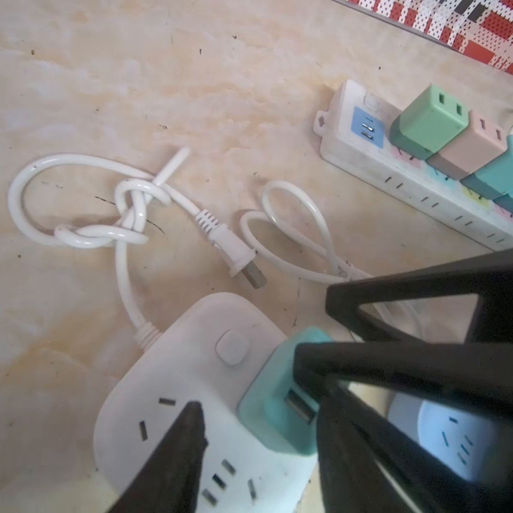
From the hand camera's perspective, the long white power strip at pixel [358, 118] is offset from the gripper centerline by 7 centimetres up.
Measured from the fingertips, the pale pink plug at pixel [480, 143] is 27 centimetres away.
Looking down the gripper's axis, the fingertips are behind the mint green plug at pixel [434, 116] by 19 centimetres.
The horizontal and vertical correction to target the mint green plug at pixel [434, 116] is 14 centimetres right and 8 centimetres up.
Ignoring sideways offset, the long white power strip at pixel [358, 118] is ahead of the fingertips along the tool axis by 22 centimetres.
The TCP must translate sideways to align with the long white power strip at pixel [358, 118], by 9 centimetres right.
